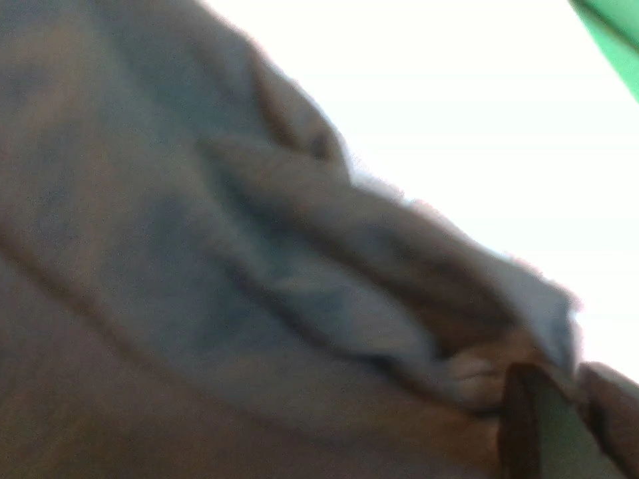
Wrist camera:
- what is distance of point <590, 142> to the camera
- 7.2 inches
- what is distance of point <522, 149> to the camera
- 7.0 inches
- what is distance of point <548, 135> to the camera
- 7.1 inches
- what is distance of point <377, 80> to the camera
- 6.7 inches
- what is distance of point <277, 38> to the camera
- 6.5 inches
